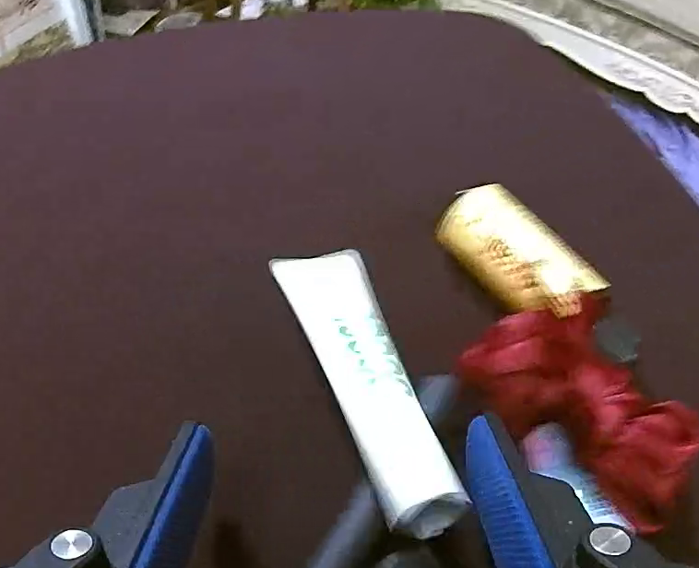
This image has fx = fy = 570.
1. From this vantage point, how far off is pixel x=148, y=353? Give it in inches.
Around 5.9 in.
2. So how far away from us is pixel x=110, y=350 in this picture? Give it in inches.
The camera is 5.9 in from pixel x=110, y=350.
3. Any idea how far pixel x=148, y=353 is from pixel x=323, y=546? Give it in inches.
It comes to 2.8 in.
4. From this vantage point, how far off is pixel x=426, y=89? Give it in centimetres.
Somewhere near 24.7 cm.
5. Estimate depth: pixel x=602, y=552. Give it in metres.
0.070 m, roughly.
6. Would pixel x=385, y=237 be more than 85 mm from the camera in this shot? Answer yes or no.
yes
